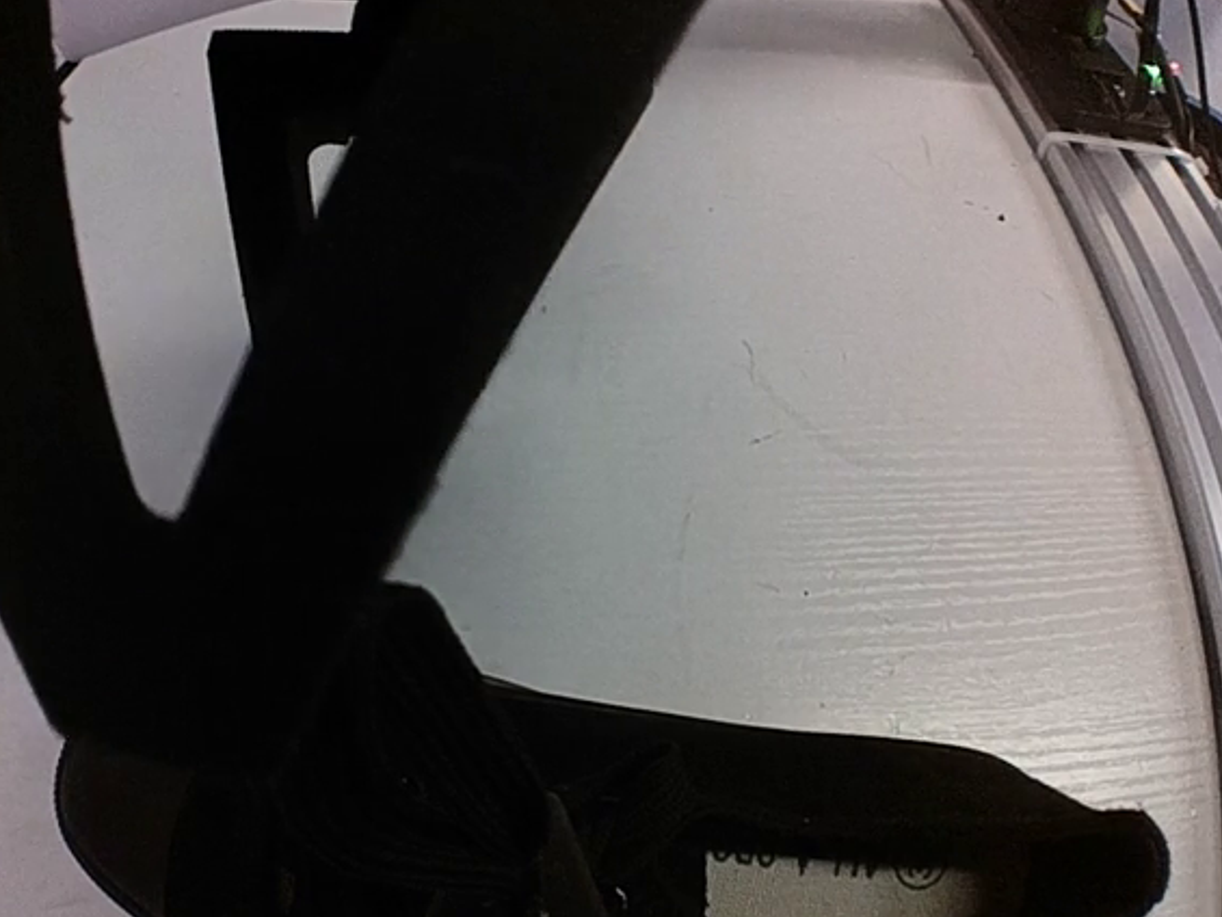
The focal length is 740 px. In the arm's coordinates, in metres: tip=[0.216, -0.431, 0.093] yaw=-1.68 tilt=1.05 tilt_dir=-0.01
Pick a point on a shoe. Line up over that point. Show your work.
Shoe: at (468, 885)
Spot straight below the gripper: (589, 849)
Gap right in the picture ≈ -0.002 m
Gap up in the picture ≈ -0.010 m
Picture right, in the arm's axes = (cos(yaw), sin(yaw)) = (cos(-1.68), sin(-1.68)) = (-0.109, -0.994)
Picture up, in the arm's axes = (-sin(yaw), cos(yaw)) = (0.994, -0.109)
Move = gap right × picture right + gap up × picture up = -0.002 × (-0.109, -0.994) + (-0.010) × (0.994, -0.109) = (-0.010, 0.003) m
New position = tip + move = (0.216, -0.431) + (-0.010, 0.003) = (0.206, -0.428) m
Distance to move = √((-0.010)² + 0.003²) = 0.010 m
Lined up before moving (within 0.02 m)? 0.010 < 0.02, so yes
